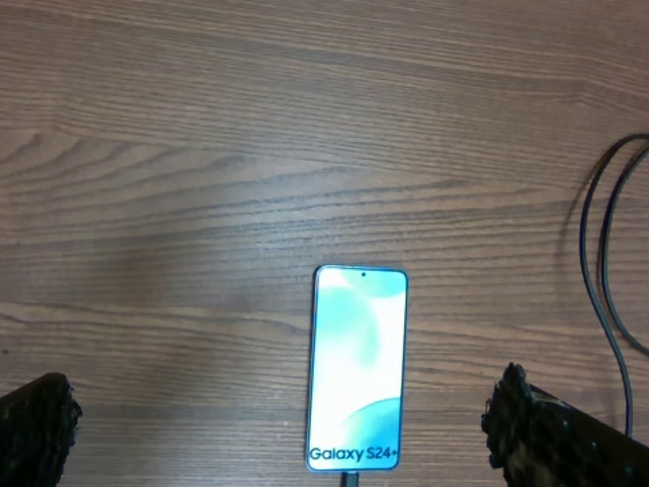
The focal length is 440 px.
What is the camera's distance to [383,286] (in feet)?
1.153

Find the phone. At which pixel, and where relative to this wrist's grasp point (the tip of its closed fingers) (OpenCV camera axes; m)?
[356, 372], offset (0.033, 0.067, 0.250)

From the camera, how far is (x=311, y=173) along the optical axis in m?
0.349

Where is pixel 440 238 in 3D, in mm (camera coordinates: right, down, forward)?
(95, -4, 375)

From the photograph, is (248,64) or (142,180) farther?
(248,64)

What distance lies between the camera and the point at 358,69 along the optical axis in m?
0.362

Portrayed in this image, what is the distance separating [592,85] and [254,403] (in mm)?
407

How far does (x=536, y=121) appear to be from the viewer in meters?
0.400

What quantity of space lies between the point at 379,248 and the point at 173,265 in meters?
0.162

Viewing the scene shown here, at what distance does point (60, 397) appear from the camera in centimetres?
8.7

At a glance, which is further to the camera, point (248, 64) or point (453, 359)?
point (453, 359)

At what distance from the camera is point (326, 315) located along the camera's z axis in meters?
0.341

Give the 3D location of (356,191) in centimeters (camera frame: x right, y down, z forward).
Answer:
(2.5, -4.2, 35.8)

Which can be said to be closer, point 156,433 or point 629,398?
point 156,433

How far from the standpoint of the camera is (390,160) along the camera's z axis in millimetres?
366

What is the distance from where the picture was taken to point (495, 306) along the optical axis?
0.386 m

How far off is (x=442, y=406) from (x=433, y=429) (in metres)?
0.020

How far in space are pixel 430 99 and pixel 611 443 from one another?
1.132 feet
